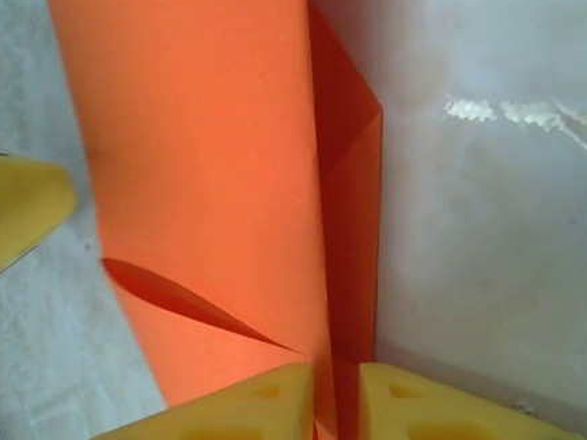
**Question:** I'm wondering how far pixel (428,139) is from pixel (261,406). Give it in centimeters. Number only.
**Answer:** 4.8

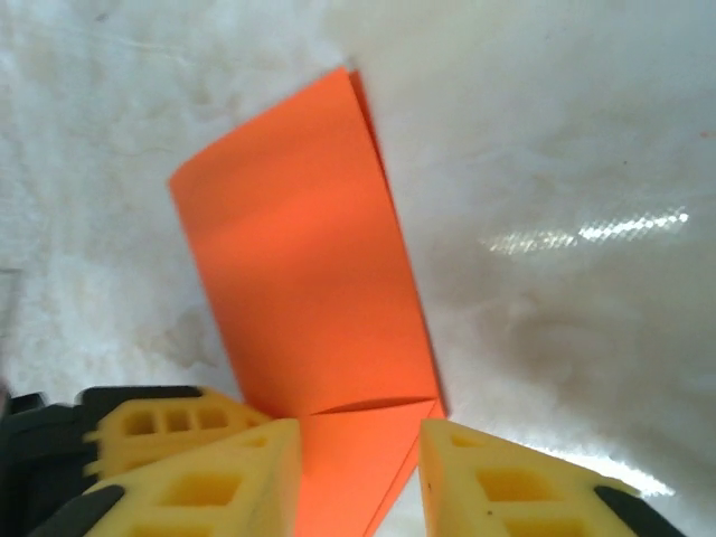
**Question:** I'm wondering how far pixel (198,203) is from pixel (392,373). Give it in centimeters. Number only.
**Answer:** 10.6

